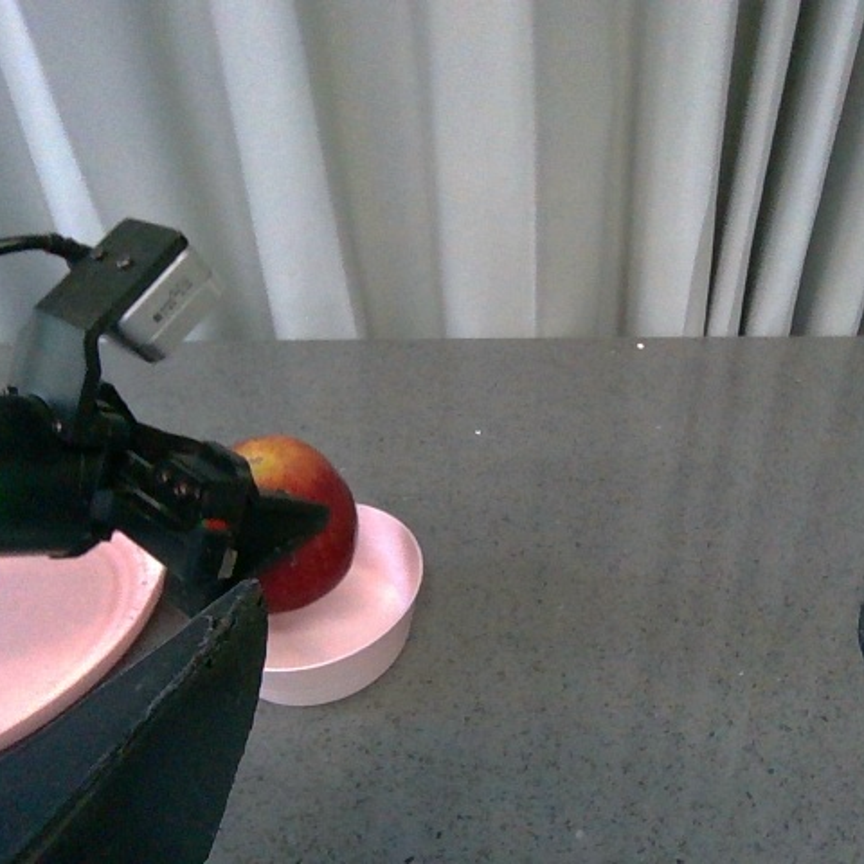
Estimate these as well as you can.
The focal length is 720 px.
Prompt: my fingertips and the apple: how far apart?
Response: Distance from the claw tips to the apple is estimated at 27 cm.

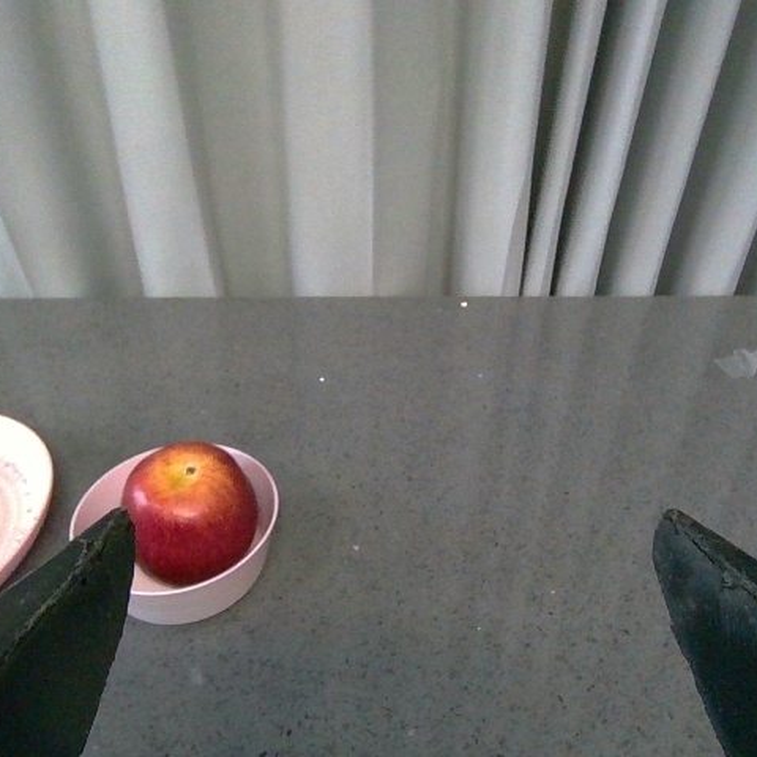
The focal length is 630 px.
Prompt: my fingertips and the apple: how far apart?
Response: Distance from the claw tips to the apple is estimated at 26 cm.

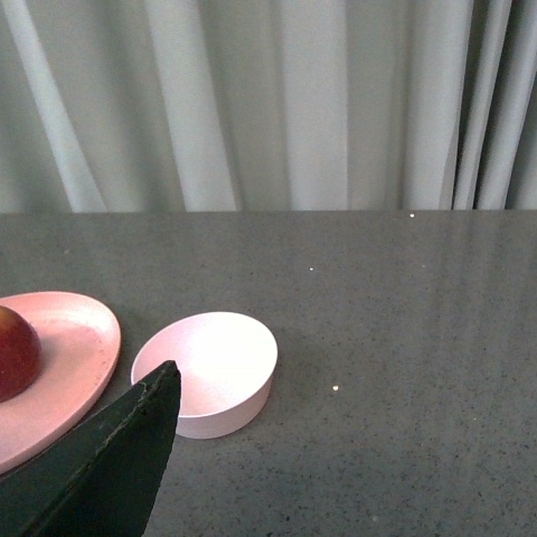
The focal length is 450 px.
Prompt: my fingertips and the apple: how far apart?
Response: Distance from the claw tips to the apple is estimated at 39 cm.

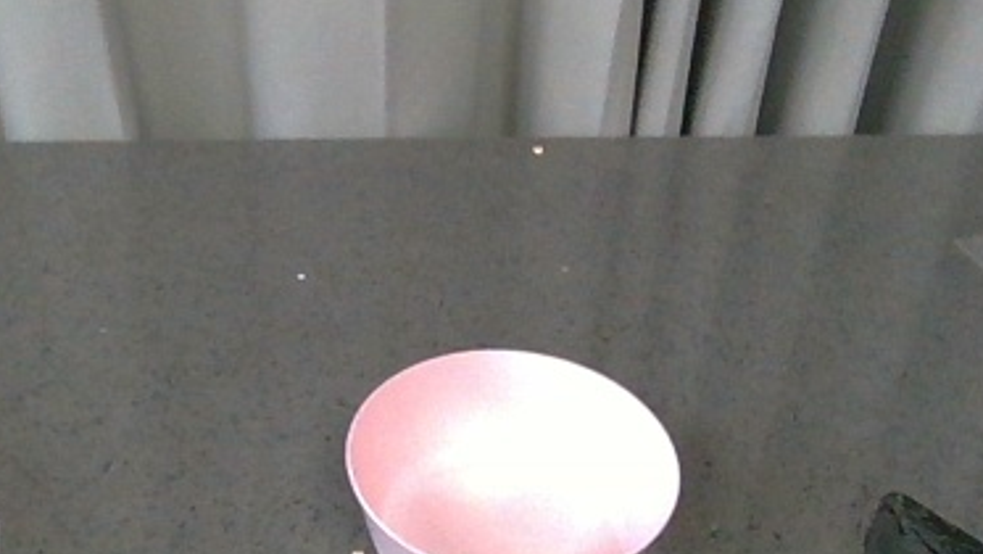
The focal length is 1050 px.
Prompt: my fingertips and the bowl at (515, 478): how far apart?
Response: Distance from the claw tips to the bowl is estimated at 35 cm.

